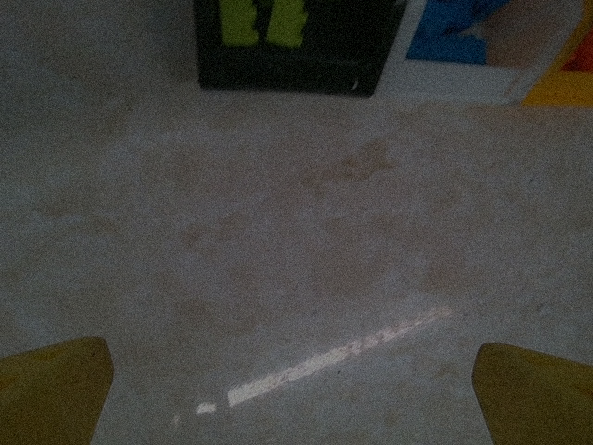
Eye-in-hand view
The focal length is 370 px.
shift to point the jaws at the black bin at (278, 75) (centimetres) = left by 1.0; up by 5.6
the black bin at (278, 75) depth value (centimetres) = 23.7
